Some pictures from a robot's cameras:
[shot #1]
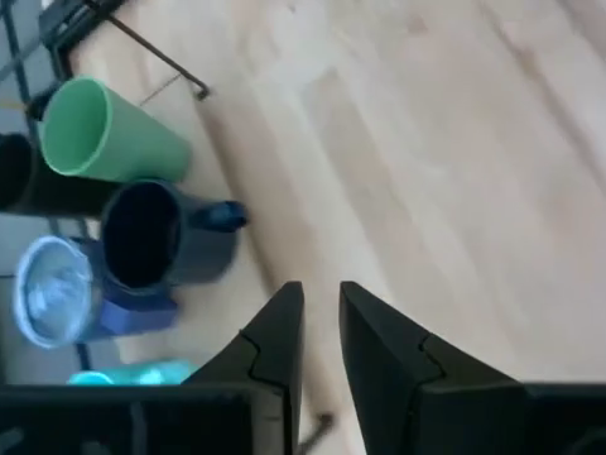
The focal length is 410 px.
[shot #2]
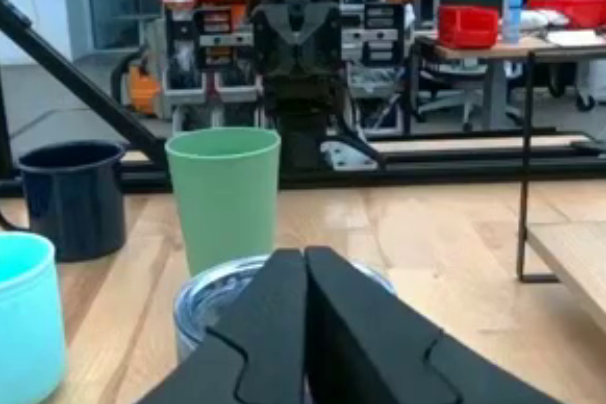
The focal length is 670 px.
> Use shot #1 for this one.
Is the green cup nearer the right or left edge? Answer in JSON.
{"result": "left"}
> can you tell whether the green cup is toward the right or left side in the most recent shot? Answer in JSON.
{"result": "left"}
